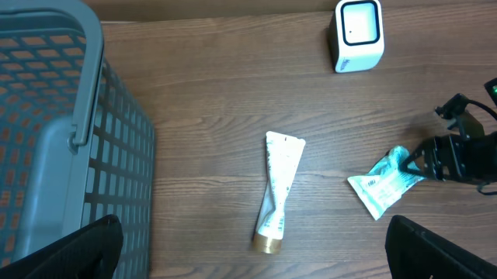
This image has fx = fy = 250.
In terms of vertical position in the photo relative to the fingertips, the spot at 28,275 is further down.
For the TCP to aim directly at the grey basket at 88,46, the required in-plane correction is 16.3cm to the left and 4.6cm up.
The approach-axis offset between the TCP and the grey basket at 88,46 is 19.8cm.
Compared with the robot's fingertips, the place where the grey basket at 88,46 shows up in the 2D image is higher.
